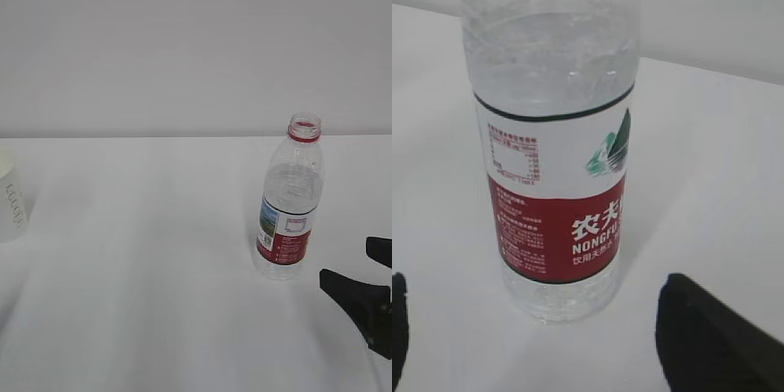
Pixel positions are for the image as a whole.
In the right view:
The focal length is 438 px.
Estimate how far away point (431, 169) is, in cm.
33.9
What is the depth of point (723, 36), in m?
0.425
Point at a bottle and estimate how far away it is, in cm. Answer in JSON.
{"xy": [555, 169], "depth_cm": 16.0}
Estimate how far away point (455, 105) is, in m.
0.413
